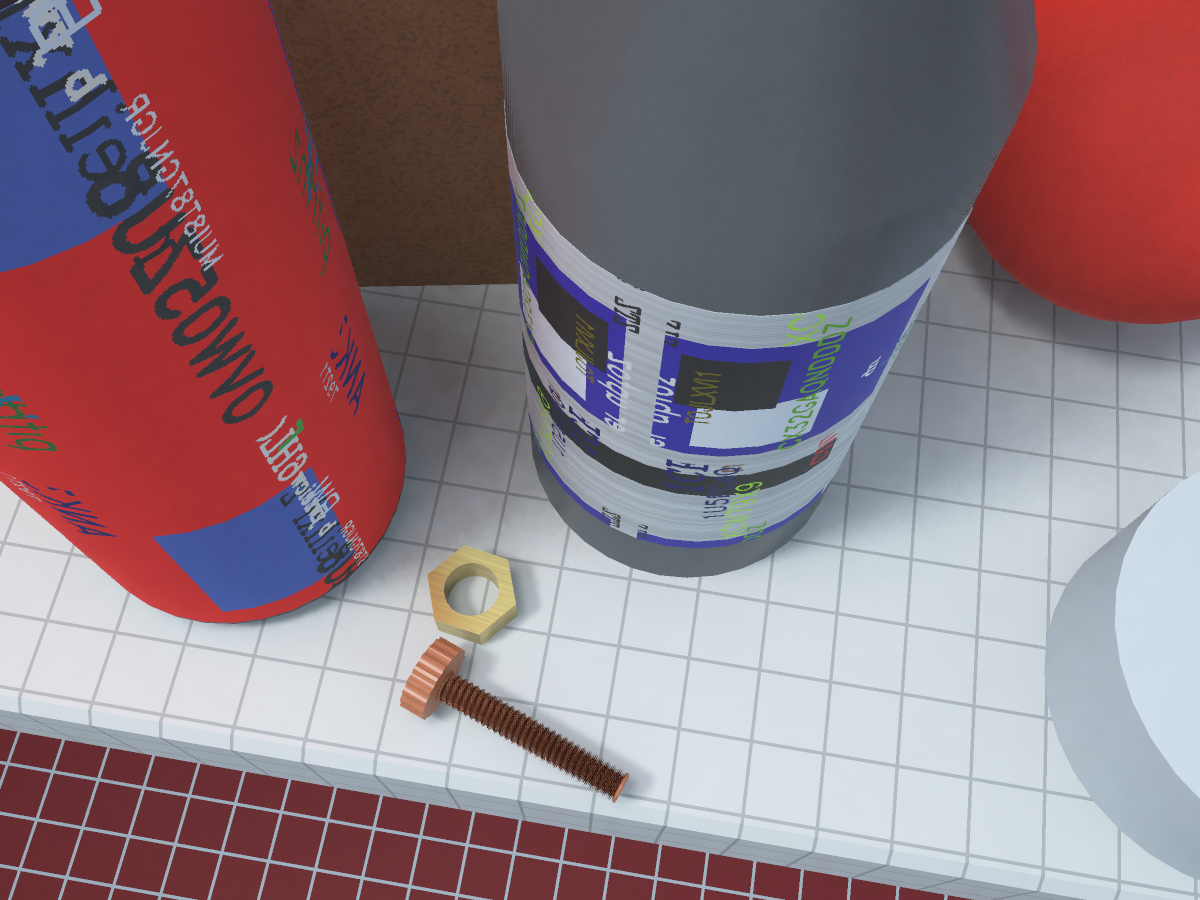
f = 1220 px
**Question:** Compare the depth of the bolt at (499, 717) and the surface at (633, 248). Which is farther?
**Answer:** The bolt at (499, 717)

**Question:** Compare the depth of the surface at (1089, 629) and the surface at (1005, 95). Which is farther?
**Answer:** The surface at (1089, 629)

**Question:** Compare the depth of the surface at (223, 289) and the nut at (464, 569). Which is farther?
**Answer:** The nut at (464, 569)

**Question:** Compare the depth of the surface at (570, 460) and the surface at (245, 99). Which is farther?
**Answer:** The surface at (570, 460)

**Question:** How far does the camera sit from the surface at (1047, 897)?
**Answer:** Approx. 18.8 centimeters

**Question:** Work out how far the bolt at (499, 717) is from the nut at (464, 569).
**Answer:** Approx. 2.5 centimeters

